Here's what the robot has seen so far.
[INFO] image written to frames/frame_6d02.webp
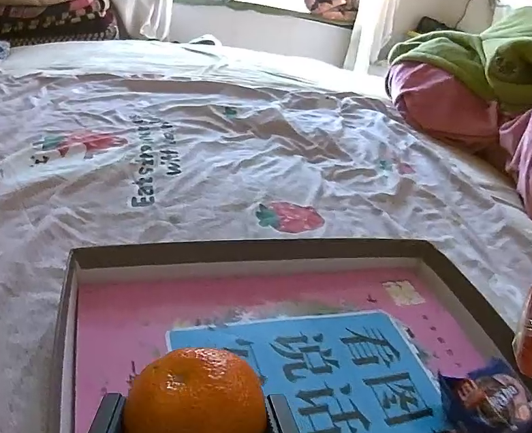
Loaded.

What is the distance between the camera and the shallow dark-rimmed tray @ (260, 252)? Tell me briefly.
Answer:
322 millimeters, roughly.
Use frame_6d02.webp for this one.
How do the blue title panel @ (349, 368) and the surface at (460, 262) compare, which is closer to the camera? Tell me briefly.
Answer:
The blue title panel @ (349, 368).
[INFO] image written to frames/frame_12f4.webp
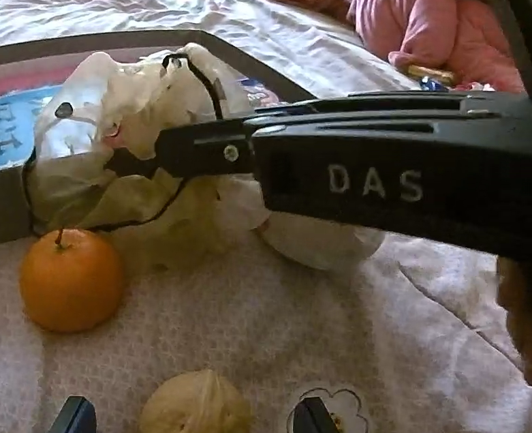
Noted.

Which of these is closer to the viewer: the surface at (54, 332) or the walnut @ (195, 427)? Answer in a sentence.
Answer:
Pretty sure it's the walnut @ (195, 427).
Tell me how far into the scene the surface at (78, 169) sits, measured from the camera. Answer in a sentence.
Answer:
I'd say 154 millimeters.
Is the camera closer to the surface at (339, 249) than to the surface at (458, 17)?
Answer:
yes
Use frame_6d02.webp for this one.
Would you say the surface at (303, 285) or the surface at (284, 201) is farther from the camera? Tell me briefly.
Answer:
The surface at (284, 201).
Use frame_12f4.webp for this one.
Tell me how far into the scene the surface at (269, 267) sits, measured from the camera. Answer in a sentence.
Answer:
It's about 180 millimeters away.
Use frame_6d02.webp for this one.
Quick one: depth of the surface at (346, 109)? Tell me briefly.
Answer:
Roughly 858 millimeters.
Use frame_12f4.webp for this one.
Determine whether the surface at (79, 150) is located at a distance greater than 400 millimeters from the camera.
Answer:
no
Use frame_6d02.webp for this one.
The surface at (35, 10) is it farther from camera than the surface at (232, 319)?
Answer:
yes
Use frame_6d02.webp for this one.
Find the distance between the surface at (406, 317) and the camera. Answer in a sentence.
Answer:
Its depth is about 312 millimeters.
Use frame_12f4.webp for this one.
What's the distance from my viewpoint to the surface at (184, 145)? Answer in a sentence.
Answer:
That's 144 millimeters.
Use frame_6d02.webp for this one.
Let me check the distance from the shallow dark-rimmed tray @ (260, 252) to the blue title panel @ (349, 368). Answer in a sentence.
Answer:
My estimate is 113 millimeters.
